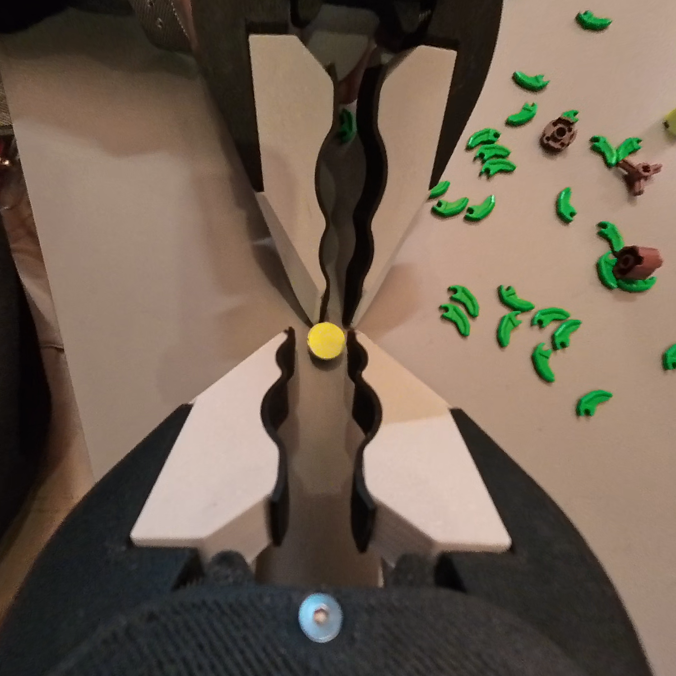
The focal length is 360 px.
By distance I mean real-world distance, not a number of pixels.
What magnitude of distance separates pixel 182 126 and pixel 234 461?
0.188 meters

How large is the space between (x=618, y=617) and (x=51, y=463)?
0.221 meters

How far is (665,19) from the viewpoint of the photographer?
23.4 centimetres

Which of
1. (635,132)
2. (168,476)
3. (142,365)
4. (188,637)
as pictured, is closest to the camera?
(188,637)

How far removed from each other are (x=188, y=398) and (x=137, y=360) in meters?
0.030

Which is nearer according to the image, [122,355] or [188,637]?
[188,637]

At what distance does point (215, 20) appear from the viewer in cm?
10.4

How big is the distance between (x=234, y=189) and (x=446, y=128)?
104 mm

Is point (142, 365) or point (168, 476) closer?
point (168, 476)

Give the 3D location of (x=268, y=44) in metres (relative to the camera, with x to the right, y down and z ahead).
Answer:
(-0.020, -0.083, 0.110)

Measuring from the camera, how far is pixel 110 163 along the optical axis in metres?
0.185

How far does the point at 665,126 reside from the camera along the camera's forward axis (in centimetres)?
21.7

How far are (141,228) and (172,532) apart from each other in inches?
6.34

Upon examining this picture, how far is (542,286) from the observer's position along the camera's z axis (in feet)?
0.622

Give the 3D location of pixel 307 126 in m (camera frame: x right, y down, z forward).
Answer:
(-0.010, -0.067, 0.122)

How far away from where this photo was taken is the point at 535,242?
7.68 inches

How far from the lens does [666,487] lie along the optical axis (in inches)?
6.71

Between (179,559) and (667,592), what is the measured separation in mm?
215

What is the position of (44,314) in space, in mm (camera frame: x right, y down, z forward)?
(-162, -12, 194)

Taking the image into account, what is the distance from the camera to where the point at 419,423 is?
3.47 inches

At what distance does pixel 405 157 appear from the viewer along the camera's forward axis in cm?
13.5

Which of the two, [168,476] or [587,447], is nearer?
[168,476]

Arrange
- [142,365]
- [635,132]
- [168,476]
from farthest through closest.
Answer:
[635,132] → [142,365] → [168,476]
